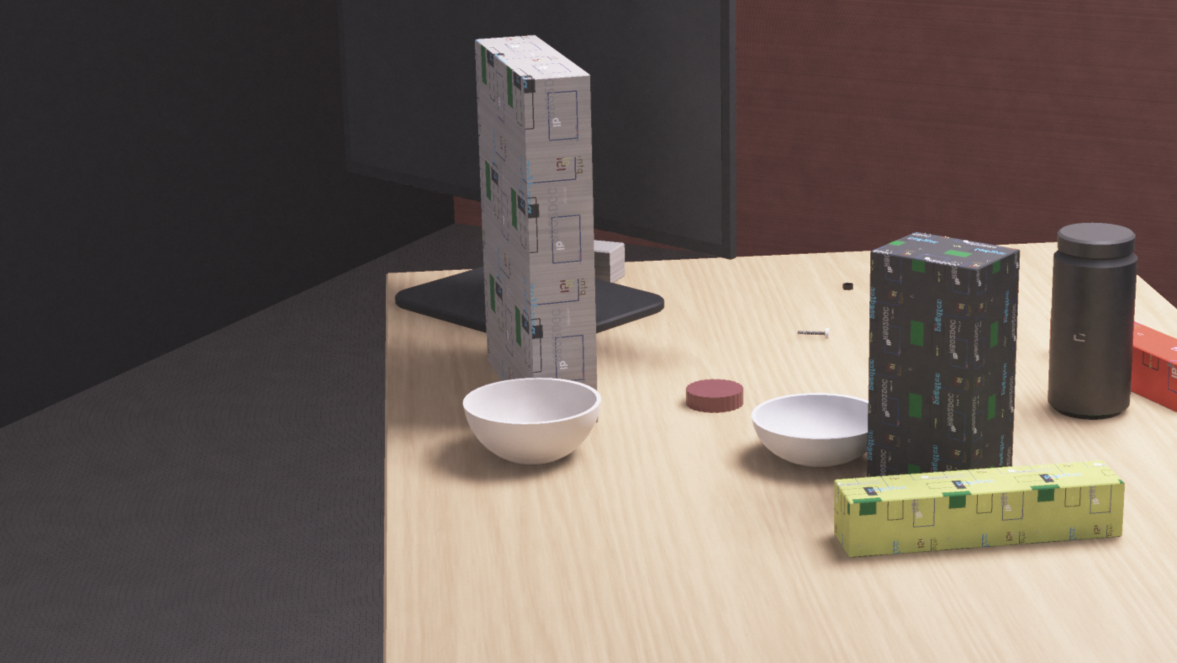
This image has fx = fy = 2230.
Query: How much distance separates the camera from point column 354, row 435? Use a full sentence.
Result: Along the camera's viewing axis, point column 354, row 435 is 452 cm out.
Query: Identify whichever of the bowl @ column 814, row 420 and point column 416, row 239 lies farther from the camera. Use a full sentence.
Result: From the camera's viewpoint, the farther of the bowl @ column 814, row 420 and point column 416, row 239 is point column 416, row 239.
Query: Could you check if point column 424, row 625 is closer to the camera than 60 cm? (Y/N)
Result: N
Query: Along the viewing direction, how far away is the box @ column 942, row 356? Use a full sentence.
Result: The distance between the lens and the box @ column 942, row 356 is 159 cm.
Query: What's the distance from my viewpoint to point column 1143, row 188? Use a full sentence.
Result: From the viewpoint of this photo, point column 1143, row 188 is 515 cm away.
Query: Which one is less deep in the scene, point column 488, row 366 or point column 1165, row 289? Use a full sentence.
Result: Comparing point column 488, row 366 with point column 1165, row 289, the nearer to the camera is point column 488, row 366.
